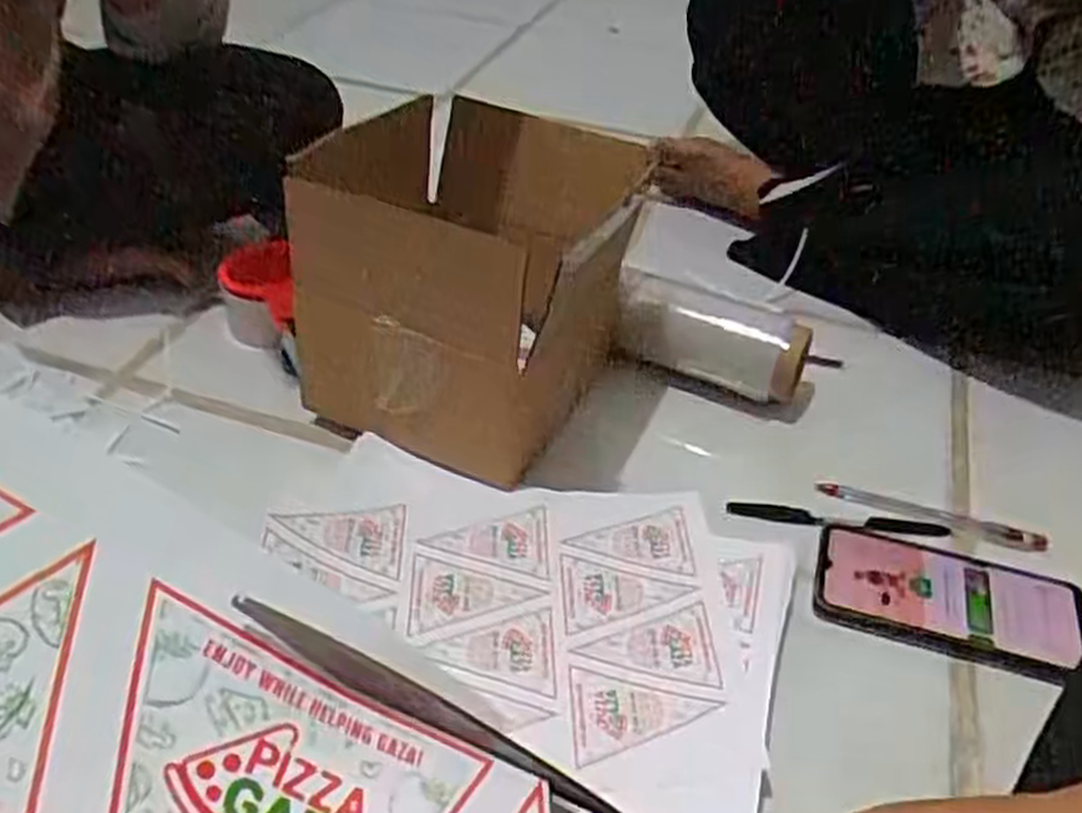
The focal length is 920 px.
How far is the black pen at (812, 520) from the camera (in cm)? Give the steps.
Edges: (724, 507), (950, 534)
Real size across the line of sight ≈ 15.4 cm
Apparent size = √((950 − 724)² + (534 − 507)²) = 228 px
Distance from the camera = focal length × real size / apparent size = 920 × 15.4 / 228 = 62.1 cm
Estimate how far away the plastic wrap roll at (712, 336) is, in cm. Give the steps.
Edges: (618, 310), (804, 367)
Real size across the line of sight ≈ 15.3 cm
Apparent size = √((804 − 618)² + (367 − 310)²) = 195 px
Distance from the camera = focal length × real size / apparent size = 920 × 15.3 / 195 = 72.2 cm
